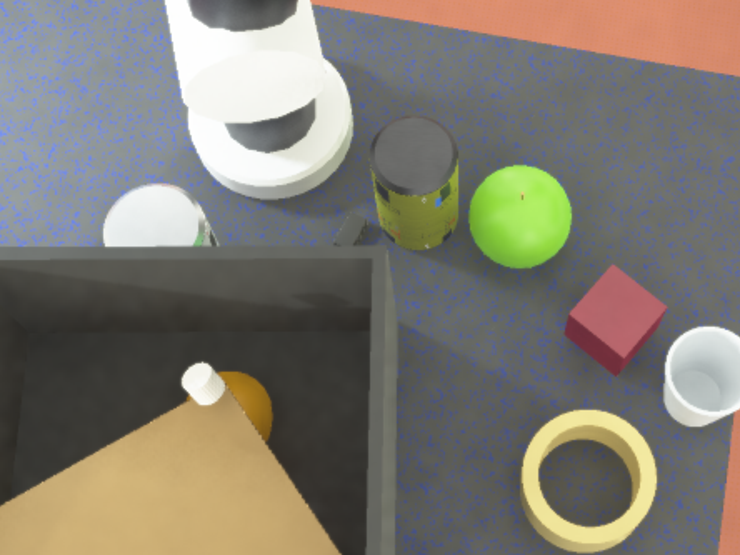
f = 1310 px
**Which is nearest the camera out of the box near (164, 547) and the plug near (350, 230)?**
the box

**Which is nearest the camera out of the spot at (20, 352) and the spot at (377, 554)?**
the spot at (377, 554)

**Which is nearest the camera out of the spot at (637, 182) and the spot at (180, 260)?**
the spot at (180, 260)

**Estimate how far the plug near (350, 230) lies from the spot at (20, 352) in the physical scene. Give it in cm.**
27.2 cm

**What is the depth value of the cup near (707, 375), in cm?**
101.8 cm

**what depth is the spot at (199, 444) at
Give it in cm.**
91.8 cm

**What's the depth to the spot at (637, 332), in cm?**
98.3 cm

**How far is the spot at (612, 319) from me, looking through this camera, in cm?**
98.7 cm

